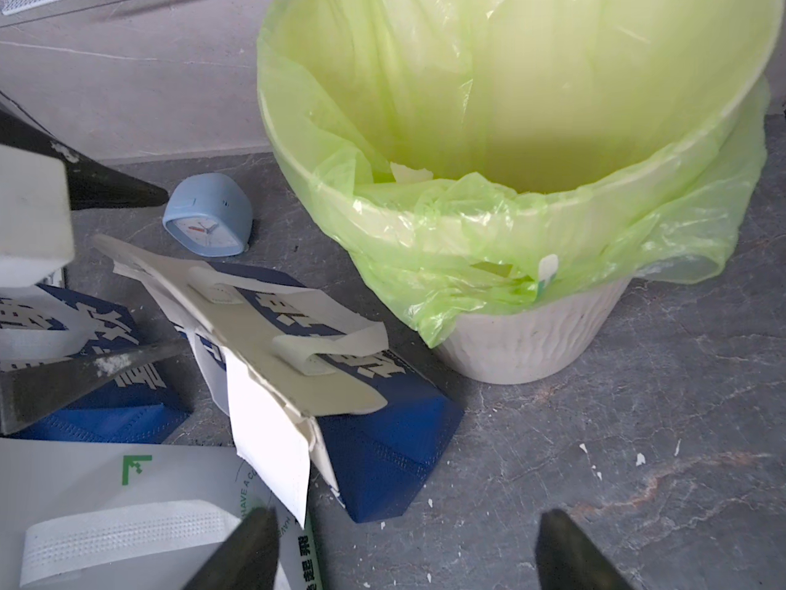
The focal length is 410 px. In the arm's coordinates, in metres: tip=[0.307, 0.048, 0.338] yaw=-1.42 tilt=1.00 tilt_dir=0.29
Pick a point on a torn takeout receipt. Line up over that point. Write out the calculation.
Torn takeout receipt: pixel (271, 383)
Spot straight below the gripper: (490, 539)
Gap right in the picture ≈ -0.090 m
Gap up in the picture ≈ 0.060 m
Picture right, in the arm's axes = (cos(yaw), sin(yaw)) = (cos(-1.42), sin(-1.42)) = (0.150, -0.989)
Picture up, in the arm's axes = (-sin(yaw), cos(yaw)) = (0.989, 0.150)
Move = gap right · picture right + gap up · picture up = -0.090 · (0.150, -0.989) + 0.060 · (0.989, 0.150) = (0.046, 0.098) m
New position = tip + move = (0.307, 0.048) + (0.046, 0.098) = (0.353, 0.146) m
Distance to move = √(0.046² + 0.098²) = 0.108 m
Lined up already (within 0.02 m)? 0.108 ≥ 0.02, so no
